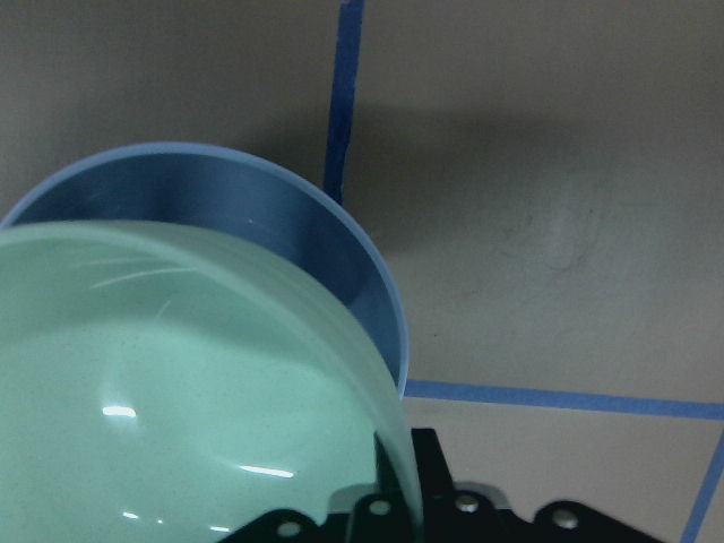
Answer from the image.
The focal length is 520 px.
Order the green bowl located at [169, 396] and the spot at pixel [561, 252] by distance to the camera: which is closest?
Answer:
green bowl located at [169, 396]
Order the spot at pixel [542, 127] and the spot at pixel [191, 275] by distance to the camera: which is closest?
Answer:
spot at pixel [191, 275]
Find the depth of the spot at pixel [535, 175]. Report lengths in cm. Roughly is fine.
Answer:
24
how far away is the spot at pixel [43, 28] from the camera in this shot
Report lengths in cm. Roughly is fine.
Answer:
21
Guess how far the spot at pixel [368, 177] is from the lens. Report lengths in cm. Roughly is fine.
Answer:
24
Compute the depth of the spot at pixel [281, 96] in camera coordinates. Report lengths in cm. Roughly is fine.
Answer:
23
